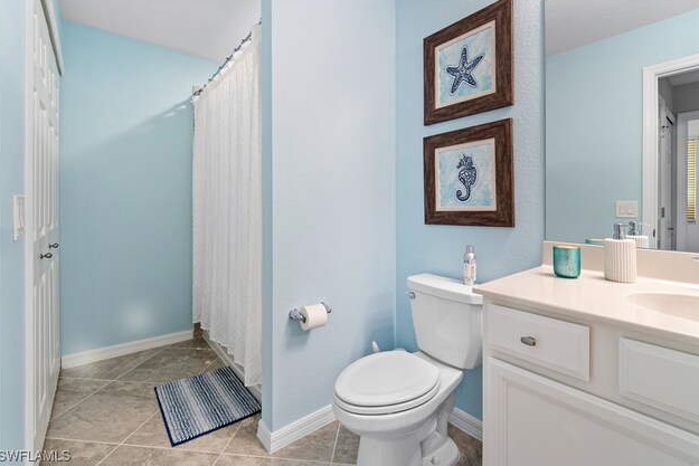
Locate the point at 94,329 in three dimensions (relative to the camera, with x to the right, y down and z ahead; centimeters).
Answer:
(-190, 72, 243)

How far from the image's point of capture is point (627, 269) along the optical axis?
1.06m

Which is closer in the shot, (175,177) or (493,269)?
(493,269)

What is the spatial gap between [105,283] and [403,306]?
2234mm

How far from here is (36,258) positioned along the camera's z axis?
1.34m

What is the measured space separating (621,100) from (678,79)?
0.15 metres

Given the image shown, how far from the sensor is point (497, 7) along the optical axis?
1.40m

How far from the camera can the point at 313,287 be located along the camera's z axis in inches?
63.3

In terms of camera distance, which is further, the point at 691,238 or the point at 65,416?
the point at 65,416

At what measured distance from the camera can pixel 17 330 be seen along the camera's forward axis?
3.38 ft

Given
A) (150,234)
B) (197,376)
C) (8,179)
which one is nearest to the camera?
(8,179)

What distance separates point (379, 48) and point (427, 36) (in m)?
0.28

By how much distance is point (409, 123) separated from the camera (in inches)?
72.5

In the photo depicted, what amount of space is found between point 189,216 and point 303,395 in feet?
6.25

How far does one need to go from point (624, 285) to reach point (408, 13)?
1708mm

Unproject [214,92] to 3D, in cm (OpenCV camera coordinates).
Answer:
(-94, -99, 226)

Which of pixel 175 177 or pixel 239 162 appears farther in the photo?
pixel 175 177

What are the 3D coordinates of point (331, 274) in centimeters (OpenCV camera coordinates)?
(-9, 21, 168)

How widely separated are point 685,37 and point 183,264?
10.4 ft

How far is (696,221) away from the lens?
41.2 inches

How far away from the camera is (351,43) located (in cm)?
172

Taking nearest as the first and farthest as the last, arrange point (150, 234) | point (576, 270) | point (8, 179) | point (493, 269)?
point (8, 179)
point (576, 270)
point (493, 269)
point (150, 234)

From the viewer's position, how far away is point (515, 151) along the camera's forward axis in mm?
1383
